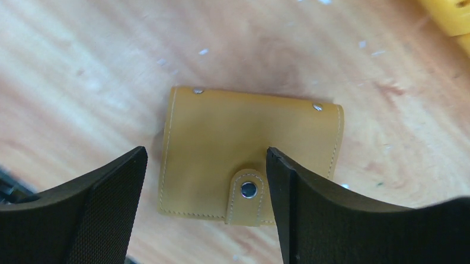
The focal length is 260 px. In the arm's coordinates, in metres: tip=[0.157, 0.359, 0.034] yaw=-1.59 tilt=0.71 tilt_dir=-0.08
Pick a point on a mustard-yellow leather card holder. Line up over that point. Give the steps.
Mustard-yellow leather card holder: pixel (224, 125)
Spot straight below the gripper: (206, 152)
Error right in the picture: about 0.012 m
Error up in the picture: about 0.016 m
Picture right, in the arm's axes = (cos(yaw), sin(yaw)) = (cos(-1.59), sin(-1.59)) = (-0.019, -1.000)
Picture up, in the arm's axes = (-sin(yaw), cos(yaw)) = (1.000, -0.019)
Move = error right * picture right + error up * picture up = 0.012 * (-0.019, -1.000) + 0.016 * (1.000, -0.019) = (0.016, -0.012) m
Target = tip + move = (0.157, 0.359) + (0.016, -0.012) = (0.173, 0.347) m
Length of the move = sqrt(0.016^2 + (-0.012)^2) = 0.02000 m
Lined up before moving (within 0.02 m)? 0.02000 >= 0.02, so no
